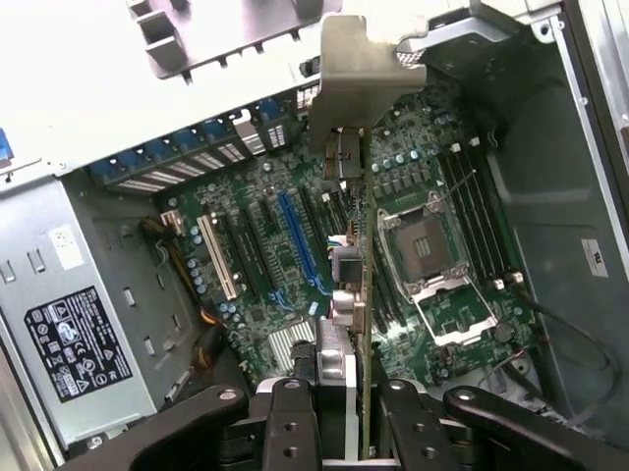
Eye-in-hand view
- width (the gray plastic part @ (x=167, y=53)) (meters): 0.03
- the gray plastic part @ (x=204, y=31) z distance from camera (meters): 0.39
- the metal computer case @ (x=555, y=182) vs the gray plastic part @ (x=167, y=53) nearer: metal computer case
